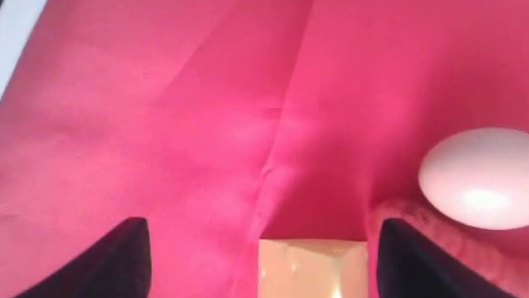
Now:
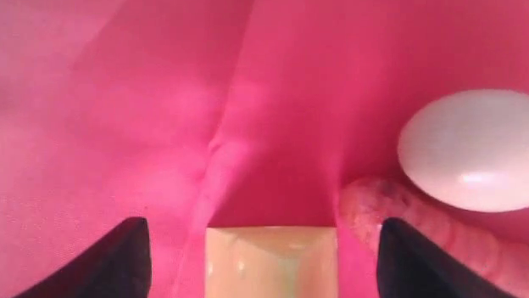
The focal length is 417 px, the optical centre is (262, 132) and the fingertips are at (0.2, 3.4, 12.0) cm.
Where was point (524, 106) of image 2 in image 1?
[525, 142]
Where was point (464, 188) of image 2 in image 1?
[473, 208]
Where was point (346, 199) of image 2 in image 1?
[375, 217]
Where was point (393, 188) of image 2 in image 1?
[415, 207]
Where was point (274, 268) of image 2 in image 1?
[323, 265]
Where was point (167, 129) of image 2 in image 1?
[228, 156]
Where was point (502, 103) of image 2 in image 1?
[506, 138]
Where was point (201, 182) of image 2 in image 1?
[255, 201]
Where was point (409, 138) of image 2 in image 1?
[428, 166]
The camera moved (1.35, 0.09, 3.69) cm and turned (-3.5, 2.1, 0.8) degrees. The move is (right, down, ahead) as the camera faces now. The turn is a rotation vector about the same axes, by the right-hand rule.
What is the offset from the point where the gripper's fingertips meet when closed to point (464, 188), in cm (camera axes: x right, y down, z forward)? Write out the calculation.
Match in image 1: (473, 208)
Lens distortion: small
Corrected for the turn = (473, 208) rotated by (3.5, -2.1, -0.8) degrees = (453, 178)
Shift in x = 453 − 464 = -11 px
Pixels from centre = 453 − 262 = 191 px
Depth = (focal length × move right − pixels from centre × move ahead) ÷ shift = (417 × 1.35 − 191 × 3.69) ÷ (-11) = (562.95 − 704.79) ÷ (-11) = -141.84 ÷ (-11) = 12.9 cm
Right of the camera = (x − centre x) × depth ÷ focal length = (464 − 262) × 12.9 ÷ 417 = 6.2 cm
Down from the camera = (y − centre y) × depth ÷ focal length = (188 − 132) × 12.9 ÷ 417 = 1.7 cm
Offset = (right, down, depth) − fingertips = (6.2, 1.7, 12.9) − (0.2, 3.4, 12.0) = (6.0, -1.7, 0.9) cm
Between the fingers? no
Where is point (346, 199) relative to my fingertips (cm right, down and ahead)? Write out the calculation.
Match in image 1: (375, 217)
Lens distortion: small
Corrected for the turn = (375, 217) rotated by (3.5, -2.1, -0.8) degrees = (359, 189)
Shift in x = 359 − 346 = 13 px
Pixels from centre = 359 − 262 = 97 px
Depth = (focal length × move right − pixels from centre × move ahead) ÷ shift = (417 × 1.35 − 97 × 3.69) ÷ 13 = (562.95 − 357.93) ÷ 13 = 205.02 ÷ 13 = 15.8 cm
Right of the camera = (x − centre x) × depth ÷ focal length = (346 − 262) × 15.8 ÷ 417 = 3.2 cm
Down from the camera = (y − centre y) × depth ÷ focal length = (199 − 132) × 15.8 ÷ 417 = 2.5 cm
Offset = (right, down, depth) − fingertips = (3.2, 2.5, 15.8) − (0.2, 3.4, 12.0) = (3.0, -0.9, 3.8) cm
Between the fingers? no
